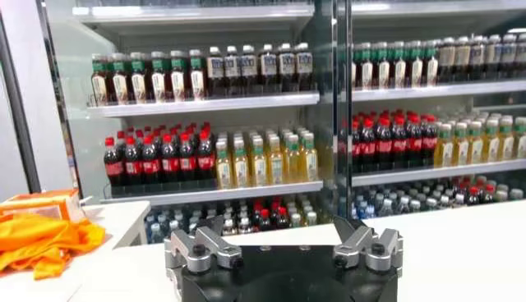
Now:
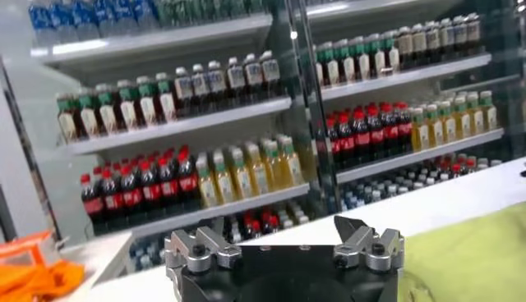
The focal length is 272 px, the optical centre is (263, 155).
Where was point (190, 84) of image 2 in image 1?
[222, 64]
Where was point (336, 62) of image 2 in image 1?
[371, 64]
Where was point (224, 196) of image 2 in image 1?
[239, 180]
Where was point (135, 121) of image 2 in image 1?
[163, 94]
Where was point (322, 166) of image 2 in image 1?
[339, 166]
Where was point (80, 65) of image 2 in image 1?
[117, 28]
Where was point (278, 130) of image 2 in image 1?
[300, 123]
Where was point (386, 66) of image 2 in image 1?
[422, 76]
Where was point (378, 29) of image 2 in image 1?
[420, 36]
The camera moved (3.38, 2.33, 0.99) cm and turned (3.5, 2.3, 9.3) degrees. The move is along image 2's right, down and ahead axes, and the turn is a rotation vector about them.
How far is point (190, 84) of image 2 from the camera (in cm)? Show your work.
In image 1: (222, 64)
Lens distortion: small
Without the rotation = (222, 64) rotated by (-3.5, -2.3, -9.3) degrees = (199, 90)
Shift in x = 199 − 190 = 9 px, too small to triangulate
Depth ≈ 103.1 cm
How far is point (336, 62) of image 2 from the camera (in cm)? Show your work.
In image 1: (371, 64)
Lens distortion: small
Without the rotation = (371, 64) rotated by (-3.5, -2.3, -9.3) degrees = (342, 68)
Shift in x = 342 − 336 = 6 px, too small to triangulate
Depth ≈ 112.8 cm
